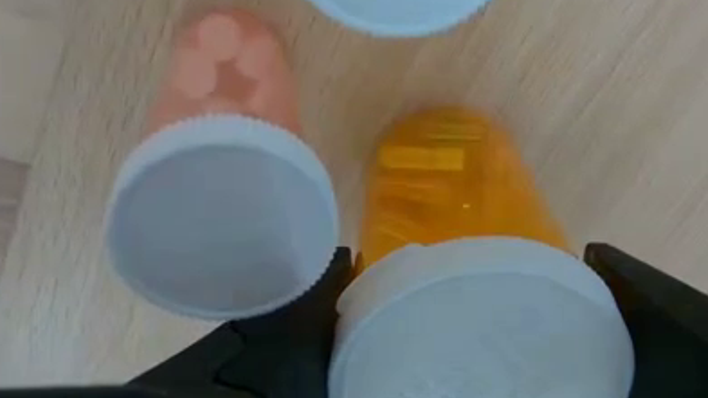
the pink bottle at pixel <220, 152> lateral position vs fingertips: Left: 0.030 m
